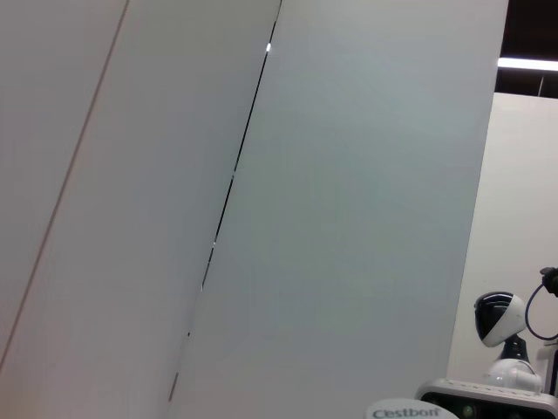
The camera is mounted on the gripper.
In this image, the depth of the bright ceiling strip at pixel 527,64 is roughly 395 cm.
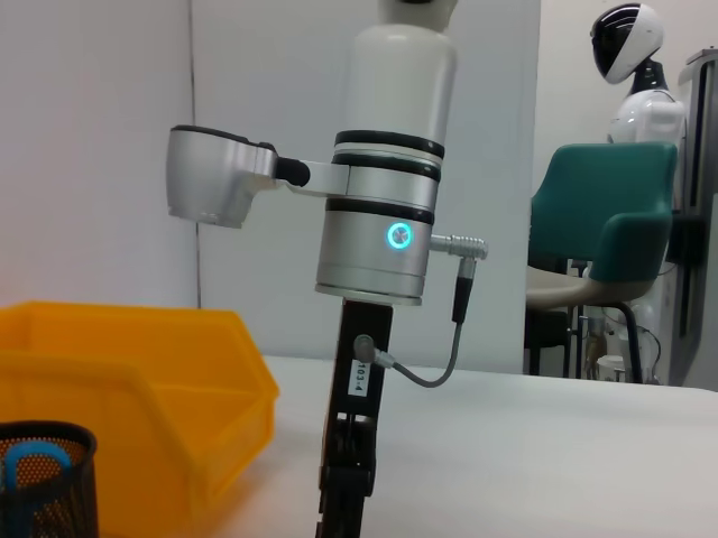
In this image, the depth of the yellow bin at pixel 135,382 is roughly 40 cm.
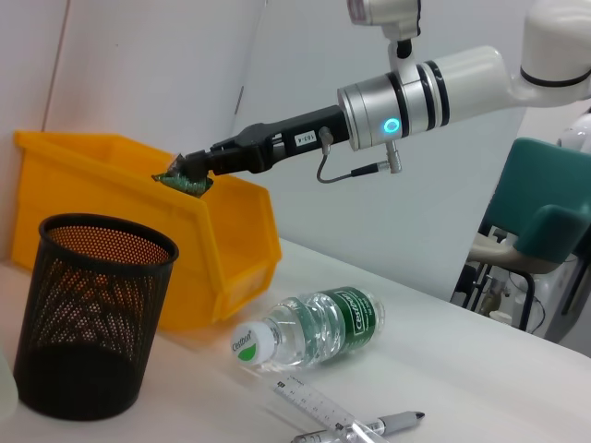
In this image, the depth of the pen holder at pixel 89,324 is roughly 33 cm.
